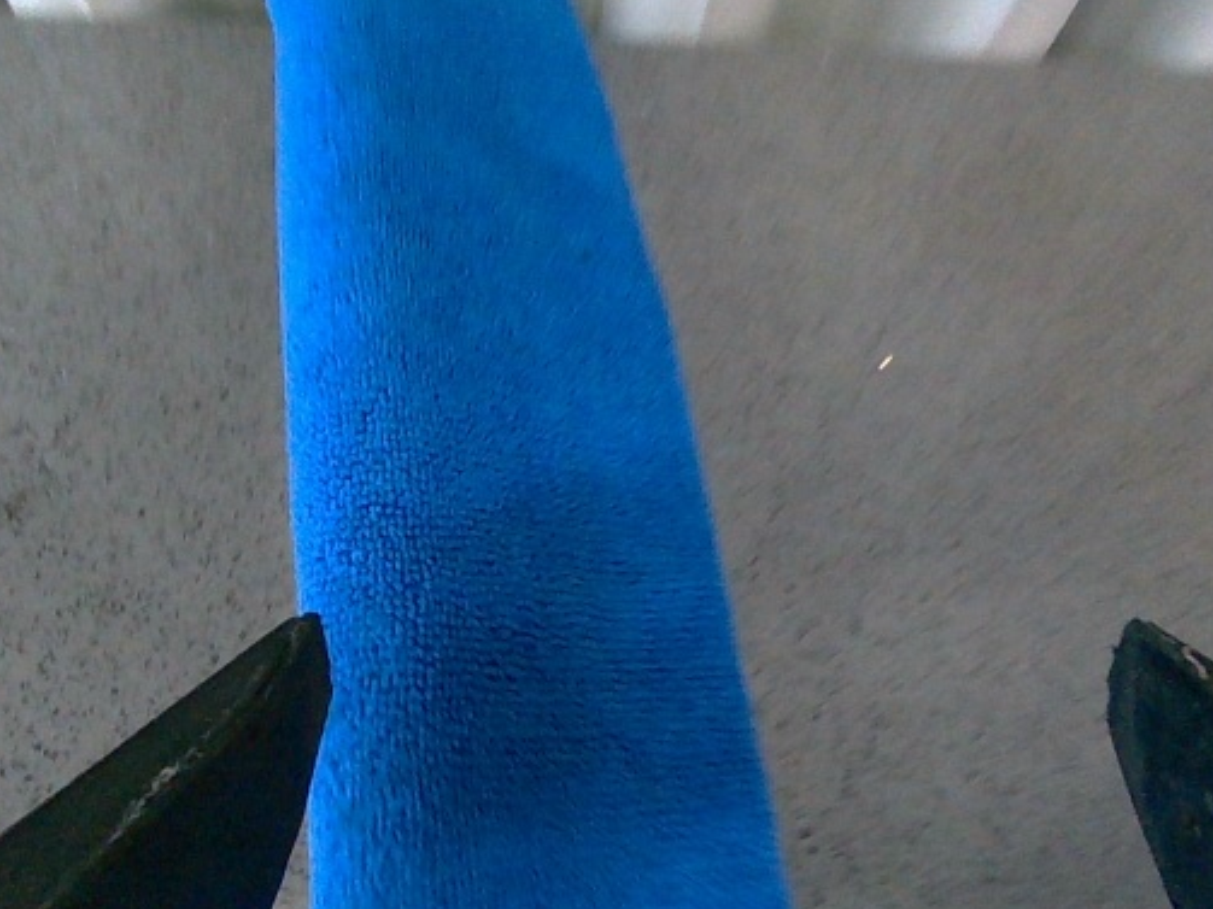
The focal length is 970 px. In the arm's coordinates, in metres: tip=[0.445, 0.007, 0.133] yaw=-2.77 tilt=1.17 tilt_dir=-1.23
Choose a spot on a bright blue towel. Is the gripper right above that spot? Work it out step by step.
Bright blue towel: pixel (543, 816)
Spot straight below the gripper: (633, 853)
Offset right in the picture ≈ -0.016 m
Offset up in the picture ≈ 0.004 m
Picture right, in the arm's axes = (cos(yaw), sin(yaw)) = (cos(-2.77), sin(-2.77)) = (-0.932, -0.363)
Picture up, in the arm's axes = (-sin(yaw), cos(yaw)) = (0.363, -0.932)
Move = offset right × picture right + offset up × picture up = -0.016 × (-0.932, -0.363) + 0.004 × (0.363, -0.932) = (0.016, 0.002) m
Goal = tip + move = (0.445, 0.007) + (0.016, 0.002) = (0.461, 0.009) m
Length of the move = √(0.016² + 0.002²) = 0.016 m
Lined up (within 0.02 m)? 0.016 < 0.02, so yes
